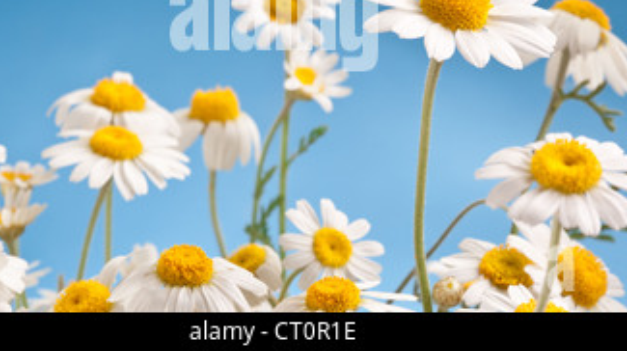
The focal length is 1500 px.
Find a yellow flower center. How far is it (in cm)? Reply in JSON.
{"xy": [456, 0], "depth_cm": 22.3}
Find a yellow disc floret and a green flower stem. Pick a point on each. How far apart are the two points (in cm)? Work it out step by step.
Yellow disc floret: at (566, 166), depth ≈ 21.4 cm
Green flower stem: at (423, 184), depth ≈ 22.3 cm
Gap across the image ≈ 2.0 cm
Depth gap = 22.3 − 21.4 = 0.9 cm
Distance = √(gap across the image² + depth gap²) = √(2.0² + 0.9²) = 2.2 cm
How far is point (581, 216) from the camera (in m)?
0.21
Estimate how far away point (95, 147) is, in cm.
28.2
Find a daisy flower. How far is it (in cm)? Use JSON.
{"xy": [456, 4], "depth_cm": 22.3}
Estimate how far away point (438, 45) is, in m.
0.22
